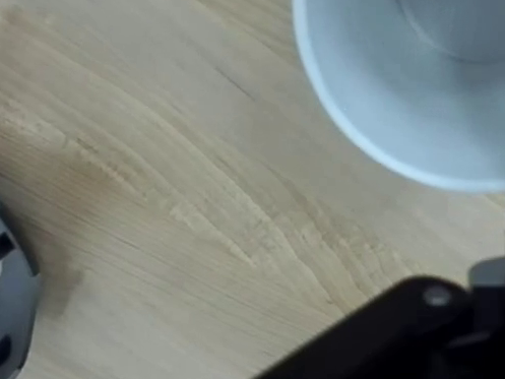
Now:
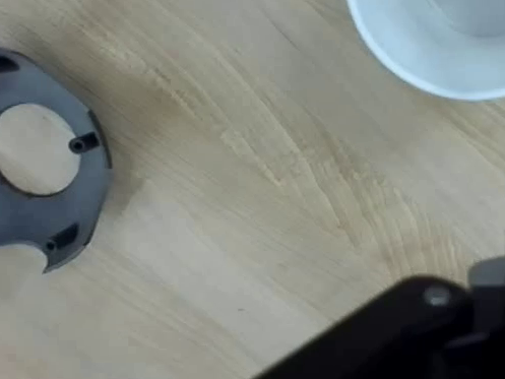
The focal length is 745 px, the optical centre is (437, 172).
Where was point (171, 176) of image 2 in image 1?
[116, 264]
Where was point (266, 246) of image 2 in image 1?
[245, 332]
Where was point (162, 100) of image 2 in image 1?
[91, 175]
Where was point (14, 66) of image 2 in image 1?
out of view
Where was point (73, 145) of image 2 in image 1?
out of view
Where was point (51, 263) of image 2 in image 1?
out of view
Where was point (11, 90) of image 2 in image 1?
out of view
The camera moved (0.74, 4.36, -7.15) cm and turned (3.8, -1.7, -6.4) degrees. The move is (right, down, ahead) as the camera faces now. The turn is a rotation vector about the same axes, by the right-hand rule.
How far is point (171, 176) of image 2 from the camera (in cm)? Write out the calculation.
In image 1: (116, 264)
Lens distortion: small
Corrected for the turn = (116, 264) rotated by (-3.8, 1.7, 6.4) degrees = (128, 278)
Shift in y = 278 − 176 = 102 px
Pixels from centre = 278 − 172 = 106 px
Depth = (focal length × move down − pixels from centre × move ahead) ÷ shift = (745 × 4.36 − 106 × (-7.15)) ÷ 102 = (3248.2 − (-757.9)) ÷ 102 = 4006.1 ÷ 102 = 39.3 cm
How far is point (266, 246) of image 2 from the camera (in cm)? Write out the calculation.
In image 1: (245, 332)
Lens distortion: small
Corrected for the turn = (245, 332) rotated by (-3.8, 1.7, 6.4) degrees = (246, 361)
Shift in y = 361 − 246 = 115 px
Pixels from centre = 361 − 172 = 189 px
Depth = (focal length × move down − pixels from centre × move ahead) ÷ shift = (745 × 4.36 − 189 × (-7.15)) ÷ 115 = (3248.2 − (-1351.35)) ÷ 115 = 4599.55 ÷ 115 = 40.0 cm
